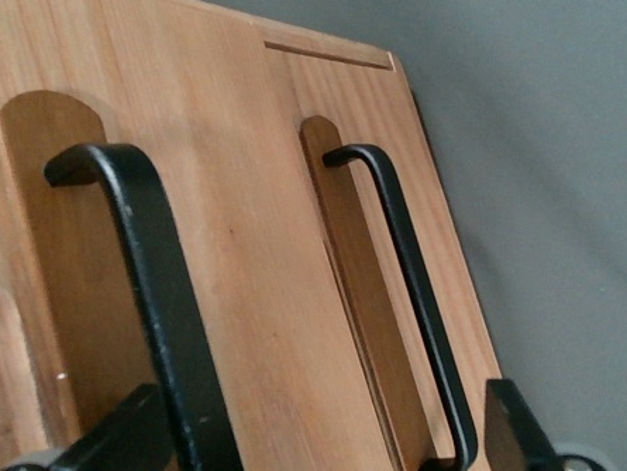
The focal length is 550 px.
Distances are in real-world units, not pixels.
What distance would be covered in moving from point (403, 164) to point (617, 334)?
0.549 ft

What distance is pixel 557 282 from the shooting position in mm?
338

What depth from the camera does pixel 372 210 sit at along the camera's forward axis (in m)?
0.282

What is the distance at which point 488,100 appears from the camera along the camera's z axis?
0.345 m

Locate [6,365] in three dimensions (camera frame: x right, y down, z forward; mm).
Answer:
(-75, 32, 141)

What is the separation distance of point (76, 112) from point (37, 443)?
0.313 ft

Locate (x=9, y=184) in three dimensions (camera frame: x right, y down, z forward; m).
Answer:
(-0.082, -0.014, 0.152)

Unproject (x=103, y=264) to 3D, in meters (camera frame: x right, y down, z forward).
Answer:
(-0.060, 0.008, 0.160)

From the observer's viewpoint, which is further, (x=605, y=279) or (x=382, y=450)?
(x=605, y=279)

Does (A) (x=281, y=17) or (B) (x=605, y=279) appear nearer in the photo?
(B) (x=605, y=279)

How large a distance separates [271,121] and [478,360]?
20.6 centimetres

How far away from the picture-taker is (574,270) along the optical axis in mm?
329

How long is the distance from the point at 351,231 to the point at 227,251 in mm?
76

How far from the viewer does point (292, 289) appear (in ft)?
0.739

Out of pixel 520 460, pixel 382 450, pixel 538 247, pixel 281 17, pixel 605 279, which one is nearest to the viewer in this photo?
pixel 520 460

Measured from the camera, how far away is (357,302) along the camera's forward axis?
251mm

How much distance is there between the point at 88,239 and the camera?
0.522 ft

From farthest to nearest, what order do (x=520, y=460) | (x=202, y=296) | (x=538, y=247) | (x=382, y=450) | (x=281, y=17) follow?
(x=281, y=17) → (x=538, y=247) → (x=382, y=450) → (x=202, y=296) → (x=520, y=460)

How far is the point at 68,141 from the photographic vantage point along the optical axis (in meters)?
0.167

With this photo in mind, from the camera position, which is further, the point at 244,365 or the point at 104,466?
the point at 244,365

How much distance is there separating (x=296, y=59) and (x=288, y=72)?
14 mm

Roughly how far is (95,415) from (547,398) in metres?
0.301

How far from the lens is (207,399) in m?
0.132
